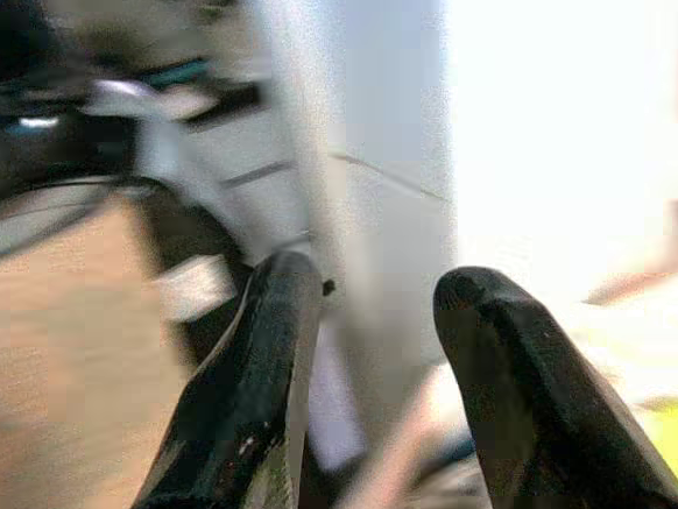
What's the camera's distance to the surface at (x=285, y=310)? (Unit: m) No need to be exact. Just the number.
0.07
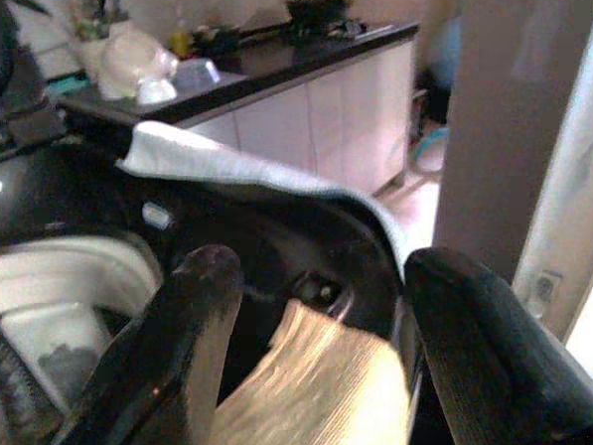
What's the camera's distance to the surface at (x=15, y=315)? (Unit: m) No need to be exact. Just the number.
0.45
